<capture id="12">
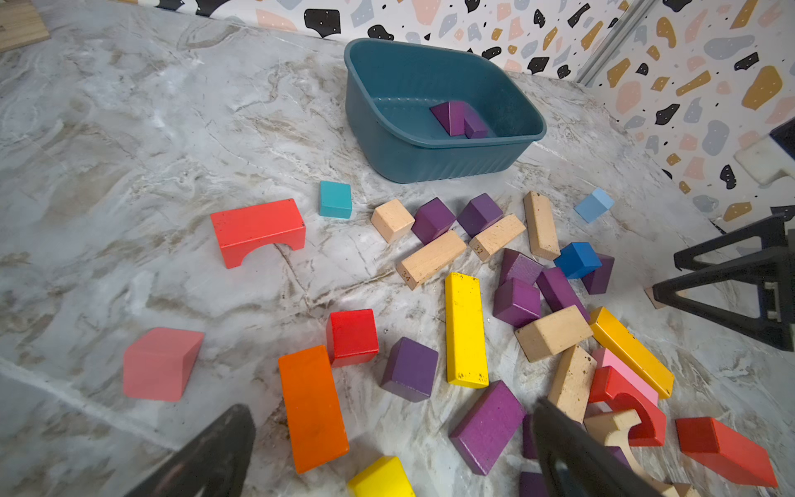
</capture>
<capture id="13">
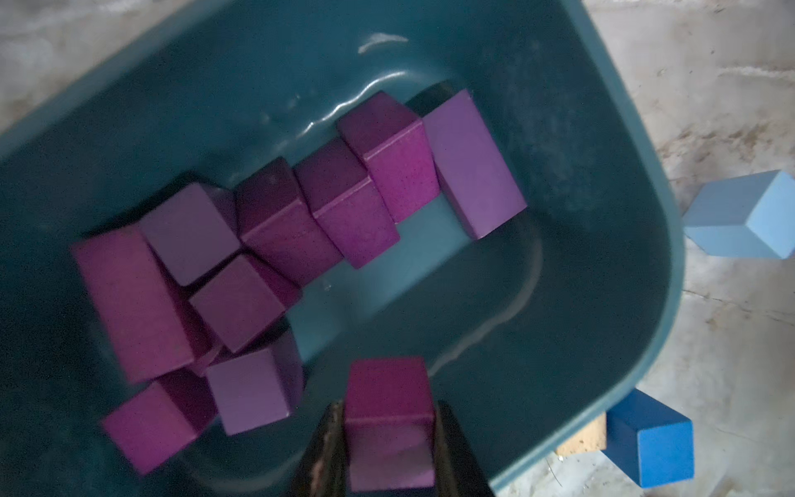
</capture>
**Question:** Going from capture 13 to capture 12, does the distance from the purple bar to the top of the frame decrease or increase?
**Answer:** Increase.

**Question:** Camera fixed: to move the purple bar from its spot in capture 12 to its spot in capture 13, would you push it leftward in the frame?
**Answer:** Yes.

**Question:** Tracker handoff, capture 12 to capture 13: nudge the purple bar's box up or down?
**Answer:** Up.

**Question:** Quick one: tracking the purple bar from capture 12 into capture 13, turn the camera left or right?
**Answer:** Left.

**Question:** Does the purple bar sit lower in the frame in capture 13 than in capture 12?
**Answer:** No.

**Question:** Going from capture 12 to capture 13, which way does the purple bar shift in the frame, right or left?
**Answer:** Left.

